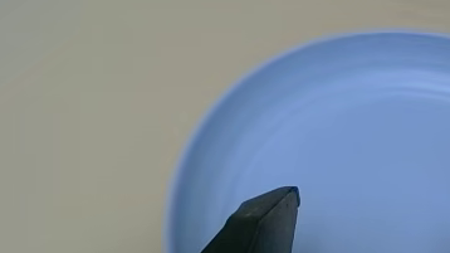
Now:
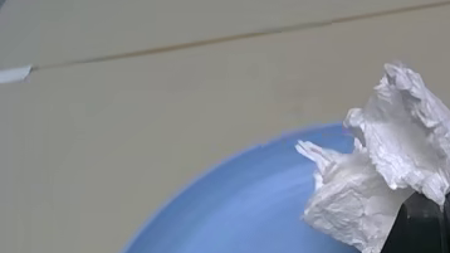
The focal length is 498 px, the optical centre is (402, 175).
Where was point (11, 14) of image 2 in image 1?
out of view
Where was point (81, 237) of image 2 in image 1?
[168, 66]
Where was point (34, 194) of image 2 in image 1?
[126, 6]
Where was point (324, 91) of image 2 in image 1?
[435, 13]
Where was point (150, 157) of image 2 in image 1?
[249, 13]
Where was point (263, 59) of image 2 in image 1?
out of view
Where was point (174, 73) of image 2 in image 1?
out of view
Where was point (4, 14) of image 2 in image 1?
out of view
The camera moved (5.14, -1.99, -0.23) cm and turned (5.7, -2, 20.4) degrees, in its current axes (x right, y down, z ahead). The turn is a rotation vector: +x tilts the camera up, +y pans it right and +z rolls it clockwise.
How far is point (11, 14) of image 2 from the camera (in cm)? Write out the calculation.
In image 1: out of view, so can't triangulate
Depth ≈ 43.4 cm
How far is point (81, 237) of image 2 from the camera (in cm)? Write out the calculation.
In image 1: (168, 66)
Lens distortion: too large to triangulate
Depth ≈ 25.5 cm
